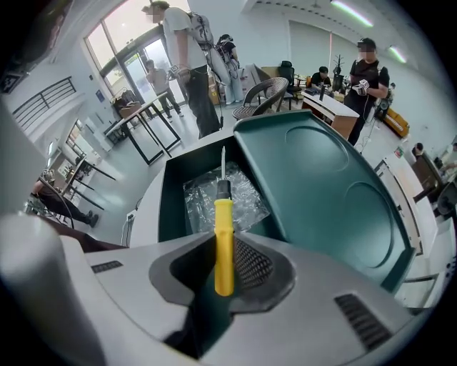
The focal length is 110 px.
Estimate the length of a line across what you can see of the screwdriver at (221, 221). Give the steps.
Physical size ~ 1.6 cm
Edge pixels: (215, 221), (232, 221)
Size in pixels = 232 - 215 = 17 px
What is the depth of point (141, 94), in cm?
259.3
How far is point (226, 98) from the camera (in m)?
2.359
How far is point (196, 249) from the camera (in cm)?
7.2
